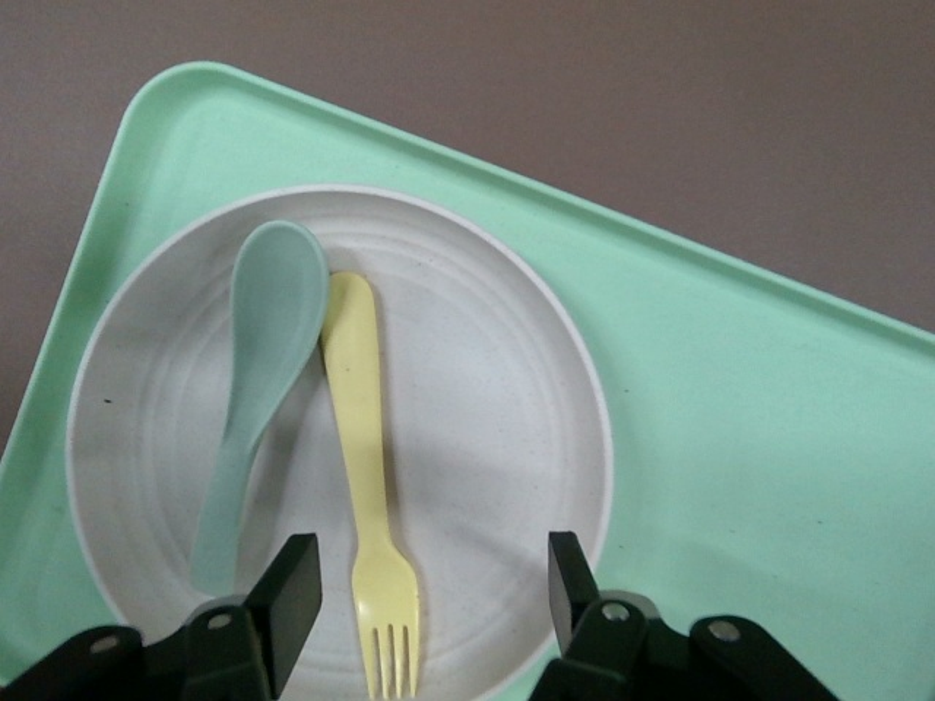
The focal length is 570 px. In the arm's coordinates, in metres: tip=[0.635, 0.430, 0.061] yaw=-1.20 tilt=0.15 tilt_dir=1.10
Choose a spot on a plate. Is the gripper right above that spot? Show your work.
Plate: pixel (498, 427)
Where the gripper would land: (456, 507)
Gap right in the image: about 0.016 m
Gap up in the image: about 0.031 m
Image right, in the arm's axes = (cos(yaw), sin(yaw)) = (cos(-1.20), sin(-1.20)) = (0.362, -0.932)
Image up, in the arm's axes = (-sin(yaw), cos(yaw)) = (0.932, 0.362)
Move = gap right * image right + gap up * image up = 0.016 * (0.362, -0.932) + 0.031 * (0.932, 0.362) = (0.035, -0.004) m
New position = tip + move = (0.635, 0.430) + (0.035, -0.004) = (0.670, 0.426) m
Distance to move = sqrt(0.035^2 + (-0.004)^2) = 0.035 m
Lined up (within 0.02 m)? 0.035 >= 0.02, so no
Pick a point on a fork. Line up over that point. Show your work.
Fork: pixel (384, 583)
Where the gripper would land: (456, 507)
Gap right in the image: about -0.027 m
Gap up in the image: about -0.028 m
Image right, in the arm's axes = (cos(yaw), sin(yaw)) = (cos(-1.20), sin(-1.20)) = (0.362, -0.932)
Image up, in the arm's axes = (-sin(yaw), cos(yaw)) = (0.932, 0.362)
Move = gap right * image right + gap up * image up = -0.027 * (0.362, -0.932) + (-0.028) * (0.932, 0.362) = (-0.036, 0.015) m
New position = tip + move = (0.635, 0.430) + (-0.036, 0.015) = (0.599, 0.445) m
Distance to move = sqrt((-0.036)^2 + 0.015^2) = 0.039 m
Lined up before moving (within 0.02 m)? 0.039 >= 0.02, so no
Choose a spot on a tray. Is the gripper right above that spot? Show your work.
Tray: pixel (770, 402)
Where the gripper would land: (456, 507)
Gap right in the image: about 0.118 m
Gap up in the image: about 0.040 m
Image right, in the arm's axes = (cos(yaw), sin(yaw)) = (cos(-1.20), sin(-1.20)) = (0.362, -0.932)
Image up, in the arm's axes = (-sin(yaw), cos(yaw)) = (0.932, 0.362)
Move = gap right * image right + gap up * image up = 0.118 * (0.362, -0.932) + 0.040 * (0.932, 0.362) = (0.080, -0.095) m
New position = tip + move = (0.635, 0.430) + (0.080, -0.095) = (0.715, 0.335) m
Distance to move = sqrt(0.080^2 + (-0.095)^2) = 0.124 m
Lined up (within 0.02 m)? 0.124 >= 0.02, so no
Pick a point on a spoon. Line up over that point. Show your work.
Spoon: pixel (281, 269)
Where the gripper would land: (456, 507)
Gap right in the image: about -0.060 m
Gap up in the image: about 0.090 m
Image right, in the arm's axes = (cos(yaw), sin(yaw)) = (cos(-1.20), sin(-1.20)) = (0.362, -0.932)
Image up, in the arm's axes = (-sin(yaw), cos(yaw)) = (0.932, 0.362)
Move = gap right * image right + gap up * image up = -0.060 * (0.362, -0.932) + 0.090 * (0.932, 0.362) = (0.062, 0.088) m
New position = tip + move = (0.635, 0.430) + (0.062, 0.088) = (0.697, 0.518) m
Distance to move = sqrt(0.062^2 + 0.088^2) = 0.108 m
Lined up before moving (within 0.02 m)? 0.108 >= 0.02, so no
